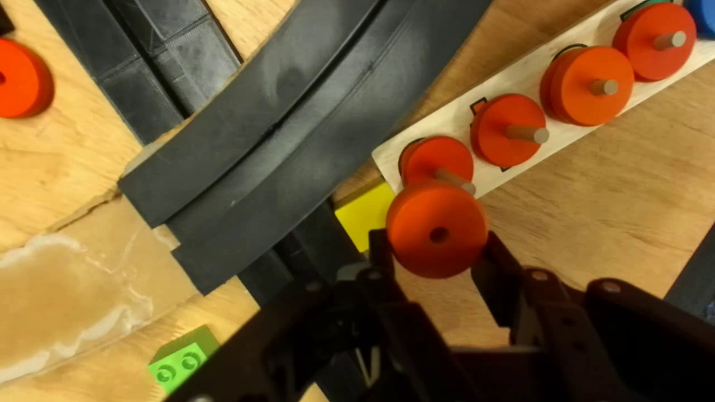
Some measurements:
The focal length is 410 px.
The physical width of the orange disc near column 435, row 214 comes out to 3.7 cm.
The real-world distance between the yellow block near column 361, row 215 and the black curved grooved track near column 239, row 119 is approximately 8.1 cm.
